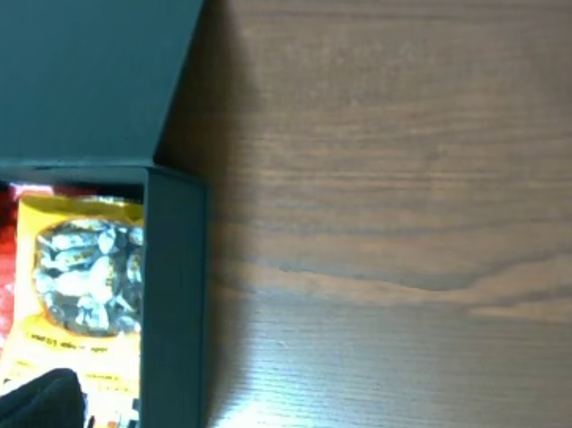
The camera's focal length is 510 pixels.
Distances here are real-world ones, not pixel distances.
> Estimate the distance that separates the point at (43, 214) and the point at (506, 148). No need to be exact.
12 in
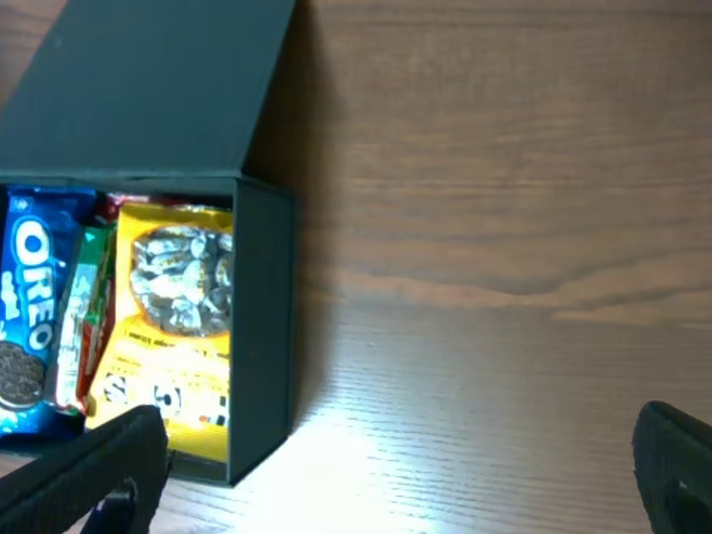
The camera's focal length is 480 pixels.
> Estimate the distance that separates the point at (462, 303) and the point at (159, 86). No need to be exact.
10 in
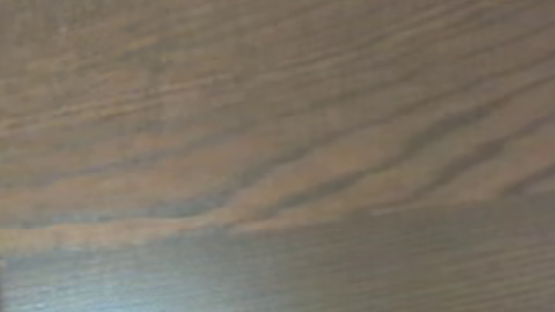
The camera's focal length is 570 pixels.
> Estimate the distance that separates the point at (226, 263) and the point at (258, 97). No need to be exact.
4 in
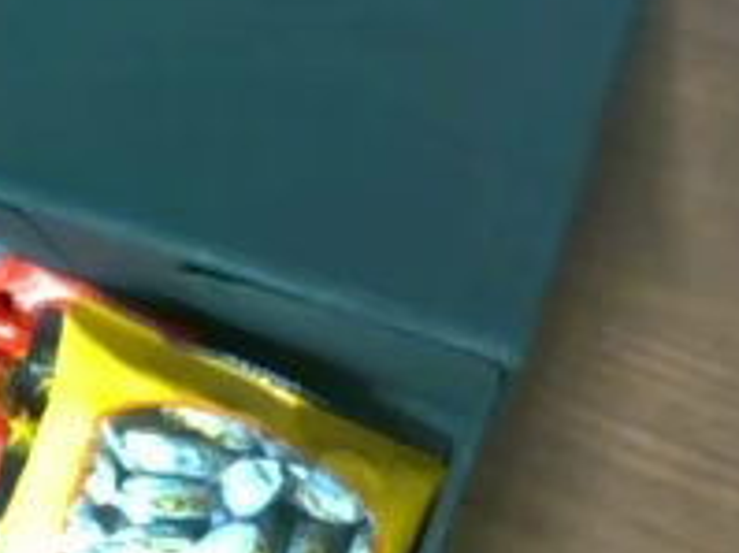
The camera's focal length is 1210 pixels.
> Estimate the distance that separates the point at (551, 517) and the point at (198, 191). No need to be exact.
5 in
